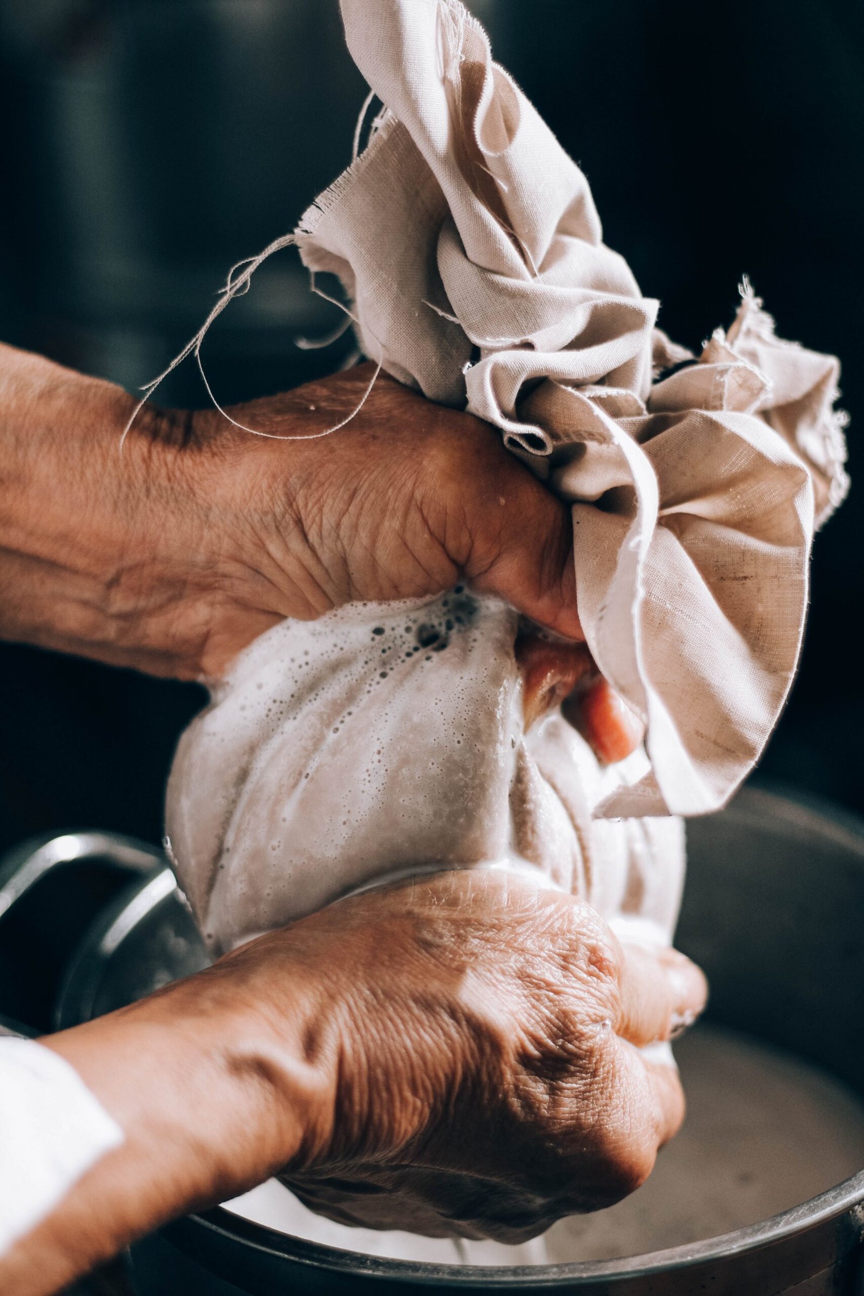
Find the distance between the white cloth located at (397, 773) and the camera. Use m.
It's roughly 0.395 metres from the lens.
